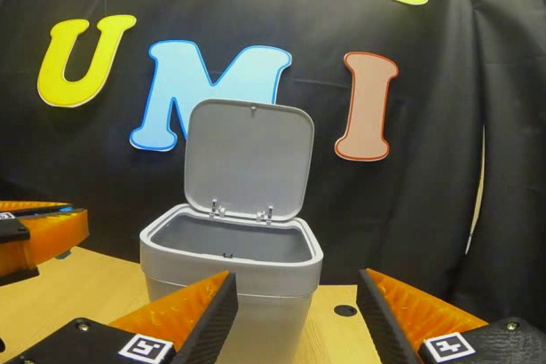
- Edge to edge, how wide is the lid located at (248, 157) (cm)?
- 20.0cm
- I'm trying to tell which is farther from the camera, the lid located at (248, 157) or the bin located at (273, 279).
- The lid
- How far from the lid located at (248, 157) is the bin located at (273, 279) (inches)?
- 9.3in
